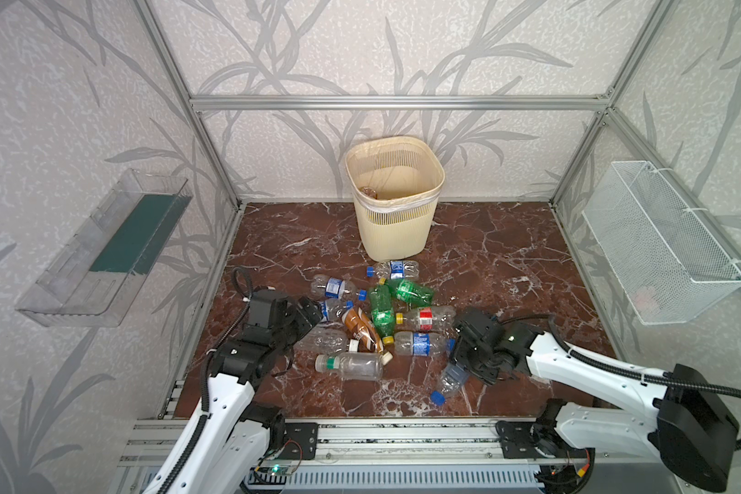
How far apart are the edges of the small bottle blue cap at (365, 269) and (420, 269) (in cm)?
16.5
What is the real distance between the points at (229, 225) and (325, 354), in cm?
65.6
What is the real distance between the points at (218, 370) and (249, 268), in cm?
57.6
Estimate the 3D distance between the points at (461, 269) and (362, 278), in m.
0.310
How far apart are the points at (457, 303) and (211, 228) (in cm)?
83.7
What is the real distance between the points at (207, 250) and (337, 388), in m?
0.632
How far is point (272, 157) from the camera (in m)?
1.139
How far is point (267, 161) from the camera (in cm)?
115.0
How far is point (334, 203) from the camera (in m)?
1.240
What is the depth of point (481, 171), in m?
1.203
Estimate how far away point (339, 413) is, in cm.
79.1
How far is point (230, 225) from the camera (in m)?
1.238
